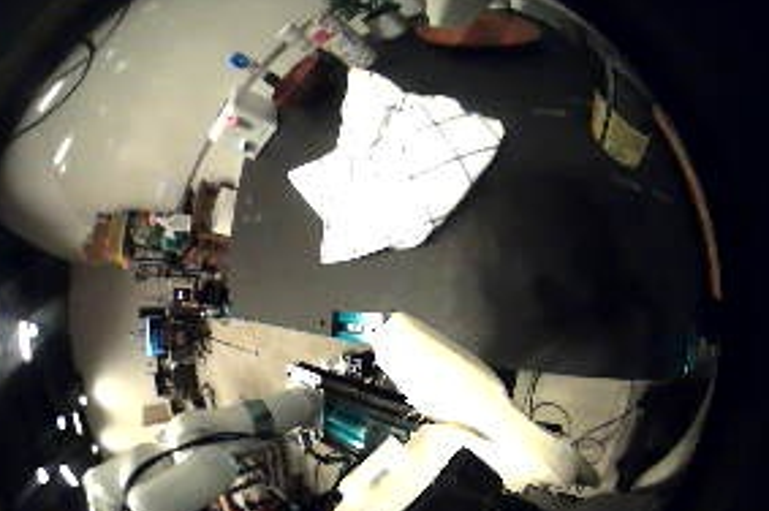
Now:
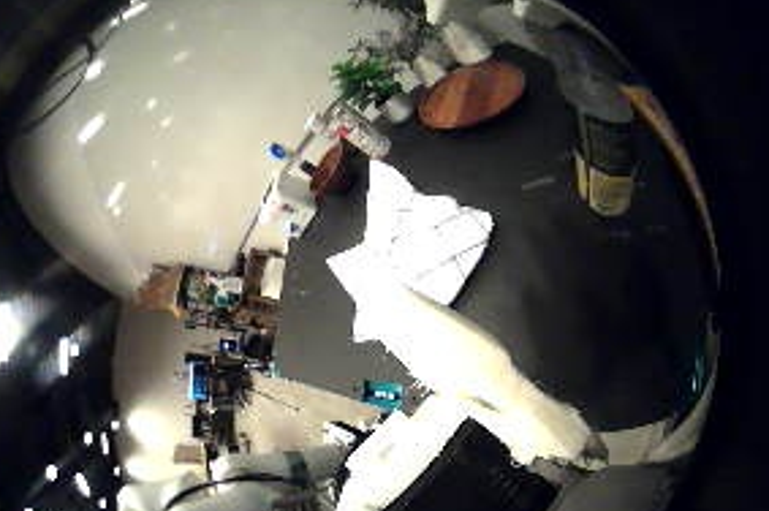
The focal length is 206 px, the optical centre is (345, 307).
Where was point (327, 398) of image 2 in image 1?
[289, 336]
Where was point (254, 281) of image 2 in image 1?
[203, 216]
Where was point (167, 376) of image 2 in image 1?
[123, 337]
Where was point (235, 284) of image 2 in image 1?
[183, 222]
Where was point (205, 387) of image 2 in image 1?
[162, 341]
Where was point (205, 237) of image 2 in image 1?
[152, 178]
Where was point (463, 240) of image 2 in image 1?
[469, 141]
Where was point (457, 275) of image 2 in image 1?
[462, 179]
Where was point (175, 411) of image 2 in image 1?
[136, 373]
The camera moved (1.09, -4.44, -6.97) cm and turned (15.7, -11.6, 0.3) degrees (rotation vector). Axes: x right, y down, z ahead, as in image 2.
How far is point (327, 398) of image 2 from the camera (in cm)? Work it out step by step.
Match in image 1: (289, 336)
Lens distortion: small
Without the rotation = (289, 336) rotated by (-15.7, 11.6, -0.3) degrees = (330, 396)
Shift in x = 330 - 327 = 3 px, too small to triangulate
Depth by eye: about 176.2 cm
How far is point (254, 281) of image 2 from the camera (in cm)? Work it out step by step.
Match in image 1: (203, 216)
Lens distortion: too large to triangulate
Depth by eye: about 144.6 cm
